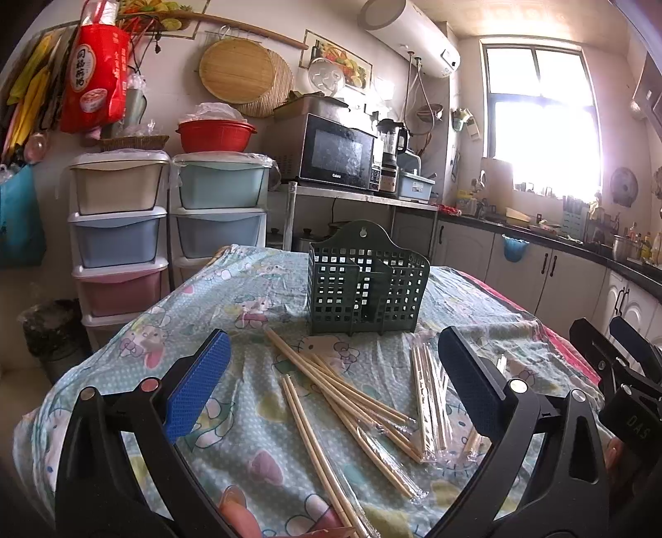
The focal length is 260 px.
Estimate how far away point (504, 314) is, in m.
0.470
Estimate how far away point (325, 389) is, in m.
0.240
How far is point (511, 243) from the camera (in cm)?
119.9
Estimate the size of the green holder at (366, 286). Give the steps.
True span ≈ 17.3 cm
Edges: (368, 331), (369, 221)
Apparent span = √((369 - 368)² + (331 - 221)²) = 110 px
